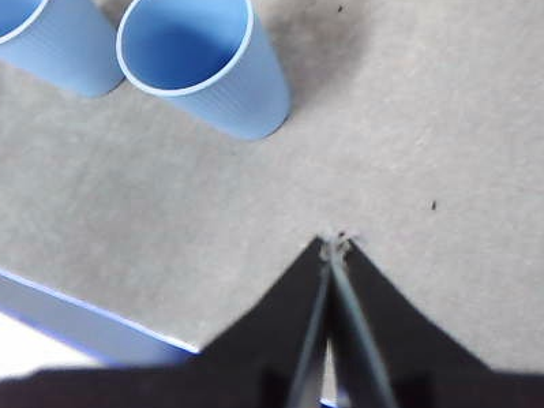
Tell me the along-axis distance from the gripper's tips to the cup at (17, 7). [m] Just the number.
0.347

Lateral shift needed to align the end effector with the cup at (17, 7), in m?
0.233 left

